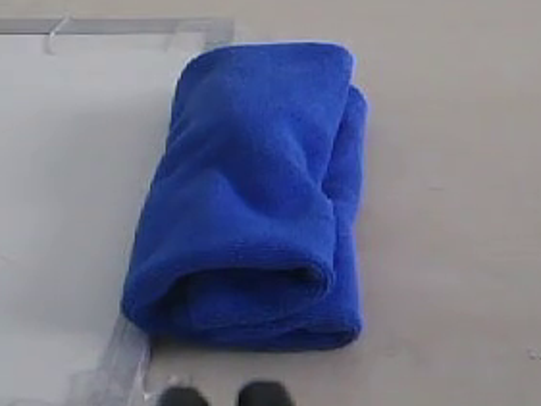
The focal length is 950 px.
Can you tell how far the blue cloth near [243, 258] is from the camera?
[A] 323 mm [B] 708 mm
A

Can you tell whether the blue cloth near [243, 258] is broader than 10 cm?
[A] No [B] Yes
A

